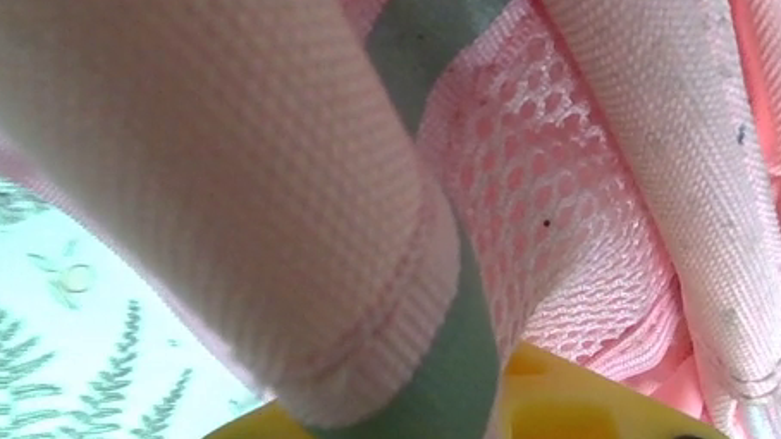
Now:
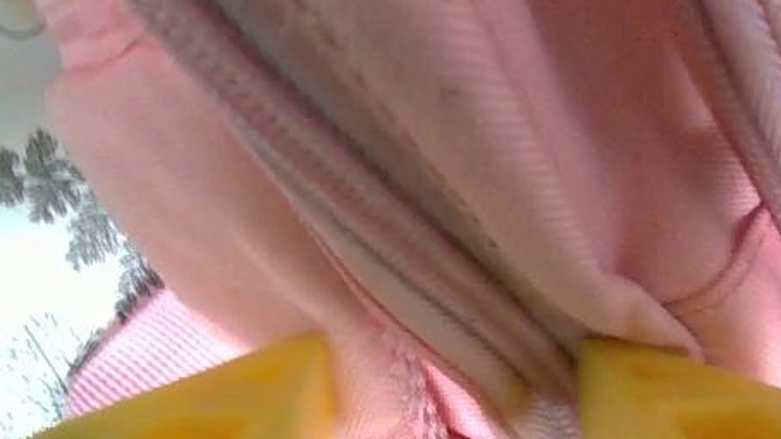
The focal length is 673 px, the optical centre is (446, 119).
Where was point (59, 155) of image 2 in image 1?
out of view
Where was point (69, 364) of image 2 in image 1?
out of view
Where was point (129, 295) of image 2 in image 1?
out of view
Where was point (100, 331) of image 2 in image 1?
out of view
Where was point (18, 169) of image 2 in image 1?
out of view
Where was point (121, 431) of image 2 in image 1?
on the gripper
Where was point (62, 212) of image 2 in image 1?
out of view
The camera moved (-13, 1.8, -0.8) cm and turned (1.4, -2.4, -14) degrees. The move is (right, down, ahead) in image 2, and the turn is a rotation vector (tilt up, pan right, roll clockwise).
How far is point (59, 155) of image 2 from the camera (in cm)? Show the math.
Same point in image 1: out of view, so can't triangulate
Depth ≈ 11.2 cm
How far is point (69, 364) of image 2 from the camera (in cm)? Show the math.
Same point in image 1: out of view, so can't triangulate
Depth ≈ 12.2 cm
